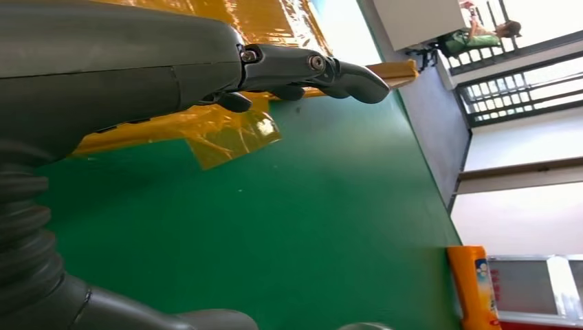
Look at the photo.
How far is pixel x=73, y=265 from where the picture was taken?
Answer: Close to 200 mm.
